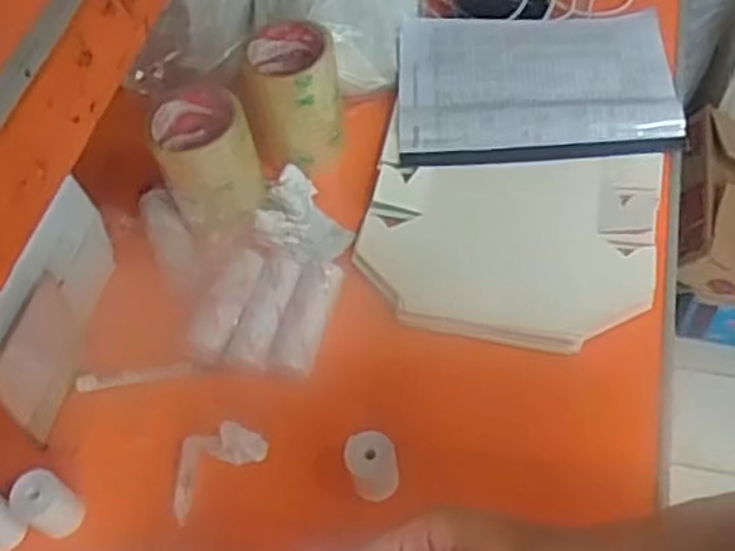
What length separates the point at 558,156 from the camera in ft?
2.65

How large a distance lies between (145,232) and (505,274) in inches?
13.74

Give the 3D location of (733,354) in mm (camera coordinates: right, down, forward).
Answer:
(669, 144, 1437)

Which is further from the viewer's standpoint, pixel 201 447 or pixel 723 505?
pixel 201 447

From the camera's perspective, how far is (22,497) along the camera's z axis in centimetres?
61.9

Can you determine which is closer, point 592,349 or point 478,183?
point 592,349

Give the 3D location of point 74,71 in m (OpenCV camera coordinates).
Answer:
(-0.155, -0.108, 0.415)

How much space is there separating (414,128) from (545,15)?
0.801 feet

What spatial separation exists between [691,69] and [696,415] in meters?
0.62

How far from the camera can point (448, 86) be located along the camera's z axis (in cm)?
84.9

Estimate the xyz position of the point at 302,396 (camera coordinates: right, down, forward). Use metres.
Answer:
(-0.060, 0.112, 0.722)

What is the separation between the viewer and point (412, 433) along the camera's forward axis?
732mm

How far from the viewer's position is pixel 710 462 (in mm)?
1350

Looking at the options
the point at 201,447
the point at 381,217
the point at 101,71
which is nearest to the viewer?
the point at 101,71

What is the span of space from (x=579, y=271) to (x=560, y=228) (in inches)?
1.84

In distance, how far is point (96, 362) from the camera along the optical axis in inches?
27.86

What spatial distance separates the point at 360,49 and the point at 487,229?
24.0cm

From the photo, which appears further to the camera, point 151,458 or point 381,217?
point 381,217

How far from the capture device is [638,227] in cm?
74.8

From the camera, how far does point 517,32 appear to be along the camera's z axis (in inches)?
34.93

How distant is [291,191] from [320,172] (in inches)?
1.84

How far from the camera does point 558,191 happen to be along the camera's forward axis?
786 millimetres

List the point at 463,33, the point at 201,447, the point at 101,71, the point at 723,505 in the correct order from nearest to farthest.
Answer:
the point at 723,505 → the point at 101,71 → the point at 201,447 → the point at 463,33
